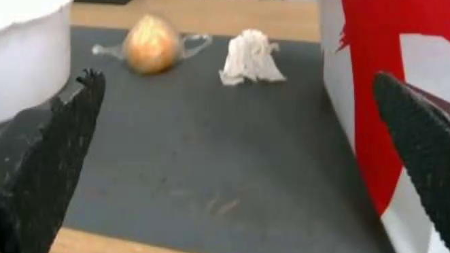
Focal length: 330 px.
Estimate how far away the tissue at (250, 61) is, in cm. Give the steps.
Physical size ≈ 7.9 cm
Edges: (248, 29), (252, 80)
Apparent size = √((252 - 248)² + (80 - 29)²) = 51 px
Distance = focal length × physical size / apparent size = 330 × 7.9 / 51 = 51.1 cm
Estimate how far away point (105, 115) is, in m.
0.43
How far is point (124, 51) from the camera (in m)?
0.51
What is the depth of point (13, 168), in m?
0.08
